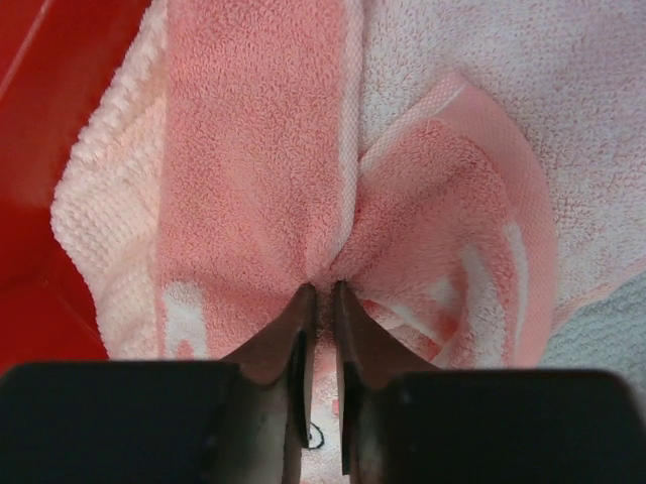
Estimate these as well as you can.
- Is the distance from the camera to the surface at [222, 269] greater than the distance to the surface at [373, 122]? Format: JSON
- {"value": true}
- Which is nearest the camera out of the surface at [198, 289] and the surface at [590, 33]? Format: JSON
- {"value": "surface at [590, 33]"}
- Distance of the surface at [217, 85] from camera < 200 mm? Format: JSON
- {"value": true}
